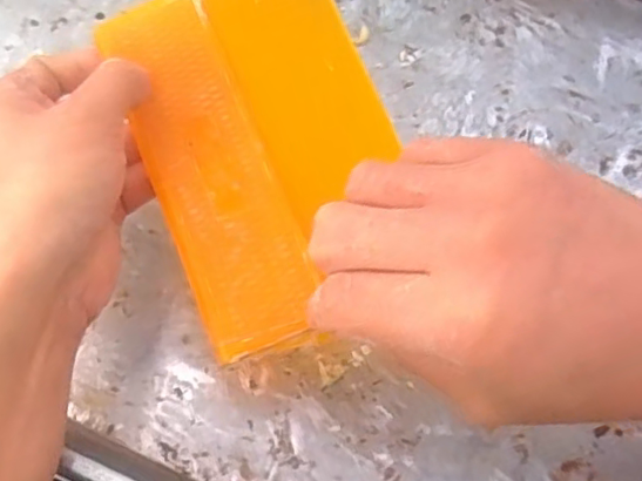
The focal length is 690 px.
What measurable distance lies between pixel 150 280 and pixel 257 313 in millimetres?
82

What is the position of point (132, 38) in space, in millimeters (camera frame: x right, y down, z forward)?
(-87, -93, 308)

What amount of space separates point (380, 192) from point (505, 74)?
213 millimetres

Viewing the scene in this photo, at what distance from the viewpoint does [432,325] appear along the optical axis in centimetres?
22.1

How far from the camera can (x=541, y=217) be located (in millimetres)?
229

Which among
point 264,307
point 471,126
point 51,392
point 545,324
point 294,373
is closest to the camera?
point 545,324

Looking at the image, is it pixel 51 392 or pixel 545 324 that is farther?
pixel 51 392

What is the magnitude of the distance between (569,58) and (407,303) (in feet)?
0.90

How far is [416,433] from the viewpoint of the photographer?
328 mm

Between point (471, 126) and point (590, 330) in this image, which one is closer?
point (590, 330)

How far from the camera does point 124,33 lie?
30.8cm

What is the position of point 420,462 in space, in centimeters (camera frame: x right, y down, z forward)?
(4.3, 9.9, 32.2)

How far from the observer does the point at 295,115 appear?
1.030 feet

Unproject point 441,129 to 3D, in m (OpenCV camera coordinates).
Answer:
(0.068, -0.064, 0.405)

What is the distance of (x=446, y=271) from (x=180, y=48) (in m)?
0.17

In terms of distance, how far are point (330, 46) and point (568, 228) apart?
0.478 feet

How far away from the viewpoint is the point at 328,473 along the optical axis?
0.32 m

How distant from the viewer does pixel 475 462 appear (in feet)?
1.06

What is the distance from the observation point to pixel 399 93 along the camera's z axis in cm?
41.3

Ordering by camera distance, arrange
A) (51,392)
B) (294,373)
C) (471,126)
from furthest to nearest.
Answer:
1. (471,126)
2. (294,373)
3. (51,392)

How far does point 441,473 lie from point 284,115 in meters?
0.17

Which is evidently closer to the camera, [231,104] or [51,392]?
[51,392]

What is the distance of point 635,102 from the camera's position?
42.3cm
